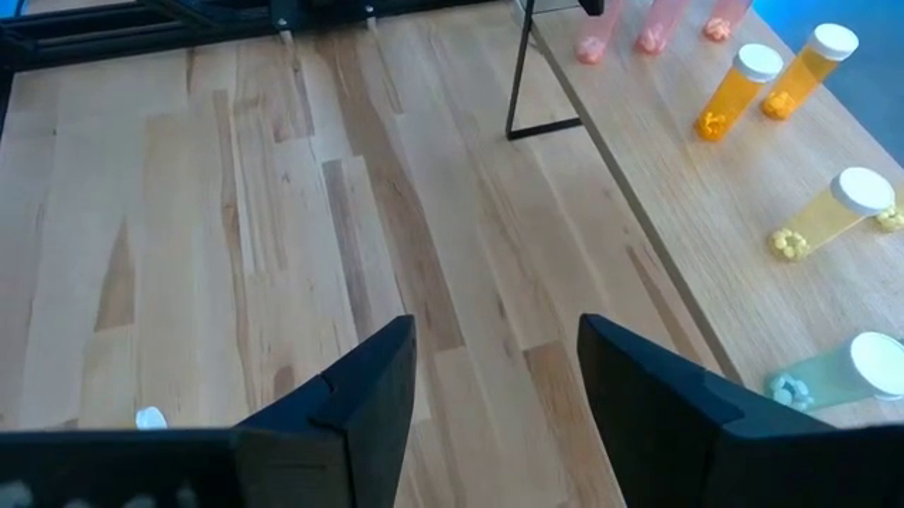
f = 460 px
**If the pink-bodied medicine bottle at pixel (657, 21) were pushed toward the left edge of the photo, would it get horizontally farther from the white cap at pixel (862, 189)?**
yes

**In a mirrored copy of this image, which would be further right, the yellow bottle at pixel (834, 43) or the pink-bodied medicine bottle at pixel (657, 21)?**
the pink-bodied medicine bottle

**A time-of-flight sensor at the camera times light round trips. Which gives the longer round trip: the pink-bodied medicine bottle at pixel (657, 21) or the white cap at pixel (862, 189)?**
the pink-bodied medicine bottle

